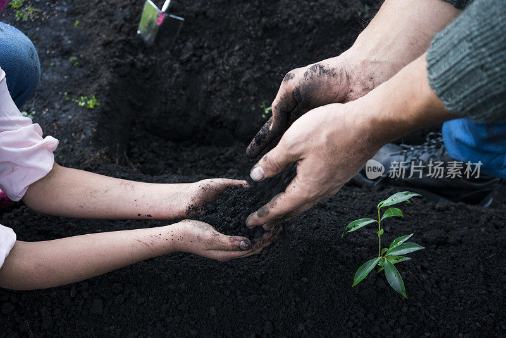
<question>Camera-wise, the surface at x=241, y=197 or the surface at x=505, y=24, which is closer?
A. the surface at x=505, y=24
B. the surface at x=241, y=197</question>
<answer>A</answer>
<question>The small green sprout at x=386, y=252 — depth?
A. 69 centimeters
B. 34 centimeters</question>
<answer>A</answer>
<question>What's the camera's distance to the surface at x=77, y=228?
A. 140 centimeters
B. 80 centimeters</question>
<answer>B</answer>
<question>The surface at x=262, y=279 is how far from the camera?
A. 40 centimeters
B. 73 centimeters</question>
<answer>B</answer>
